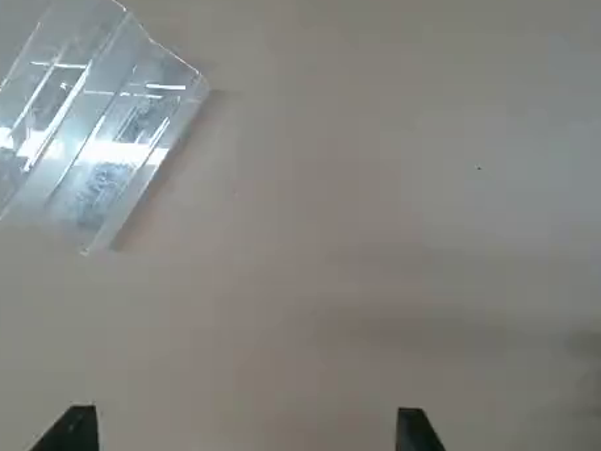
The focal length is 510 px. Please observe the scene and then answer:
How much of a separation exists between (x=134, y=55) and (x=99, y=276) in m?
0.267

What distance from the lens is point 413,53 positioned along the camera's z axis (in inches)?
24.81

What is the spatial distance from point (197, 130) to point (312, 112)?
0.140 metres

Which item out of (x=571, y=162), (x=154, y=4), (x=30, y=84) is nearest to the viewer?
(x=30, y=84)

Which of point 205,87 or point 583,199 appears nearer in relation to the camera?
point 205,87

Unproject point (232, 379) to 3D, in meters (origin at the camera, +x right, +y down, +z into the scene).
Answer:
(-0.087, 0.196, 0.638)

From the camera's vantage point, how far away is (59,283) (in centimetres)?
61.9

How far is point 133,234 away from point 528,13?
0.549m

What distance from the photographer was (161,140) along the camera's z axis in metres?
0.611

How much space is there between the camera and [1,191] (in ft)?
1.633

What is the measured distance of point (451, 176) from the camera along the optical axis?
0.641m

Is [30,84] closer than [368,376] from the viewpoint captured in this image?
Yes

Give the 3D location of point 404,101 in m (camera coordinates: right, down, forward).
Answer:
(0.125, -0.149, 0.633)

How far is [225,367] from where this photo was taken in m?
0.637

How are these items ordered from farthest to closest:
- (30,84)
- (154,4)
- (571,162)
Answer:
1. (571,162)
2. (154,4)
3. (30,84)

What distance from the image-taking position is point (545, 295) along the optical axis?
656 mm

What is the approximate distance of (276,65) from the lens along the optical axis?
62.1 cm

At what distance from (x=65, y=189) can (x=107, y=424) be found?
30.2 cm

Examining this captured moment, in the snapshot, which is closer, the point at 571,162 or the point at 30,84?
the point at 30,84

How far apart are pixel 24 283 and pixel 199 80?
331 mm

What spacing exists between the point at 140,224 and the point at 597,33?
0.603 m

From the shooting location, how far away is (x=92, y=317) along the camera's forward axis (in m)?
0.624

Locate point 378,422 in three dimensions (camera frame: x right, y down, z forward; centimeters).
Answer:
(10.0, 25.5, 65.2)
